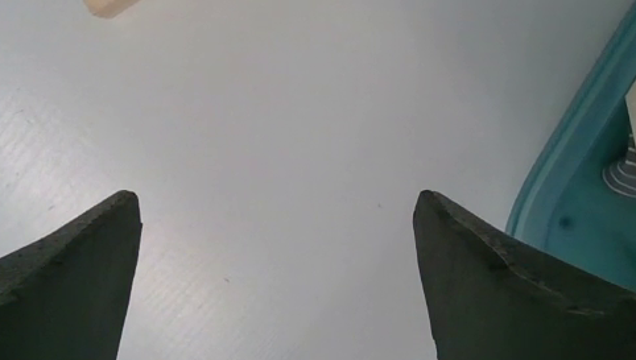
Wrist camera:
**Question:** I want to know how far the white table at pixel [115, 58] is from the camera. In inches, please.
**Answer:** 12in

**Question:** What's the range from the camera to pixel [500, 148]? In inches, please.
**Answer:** 12in

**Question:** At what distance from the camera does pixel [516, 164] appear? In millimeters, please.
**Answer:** 306mm

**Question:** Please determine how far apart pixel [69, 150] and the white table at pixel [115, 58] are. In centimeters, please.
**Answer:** 6cm

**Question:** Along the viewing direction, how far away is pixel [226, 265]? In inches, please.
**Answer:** 13in

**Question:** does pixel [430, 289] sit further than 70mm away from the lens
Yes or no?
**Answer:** yes

